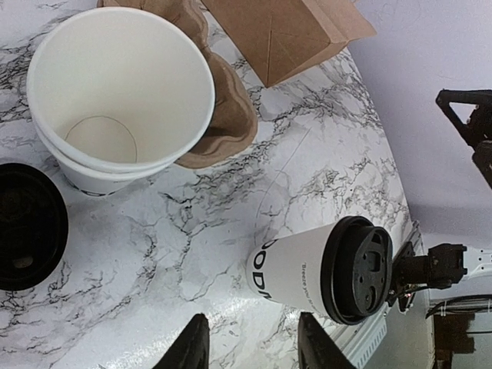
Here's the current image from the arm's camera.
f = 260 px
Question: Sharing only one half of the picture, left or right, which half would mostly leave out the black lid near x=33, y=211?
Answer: right

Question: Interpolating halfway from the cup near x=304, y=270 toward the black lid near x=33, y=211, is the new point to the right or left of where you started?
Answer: left

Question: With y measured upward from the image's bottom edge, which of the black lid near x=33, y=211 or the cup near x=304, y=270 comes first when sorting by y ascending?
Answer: the cup

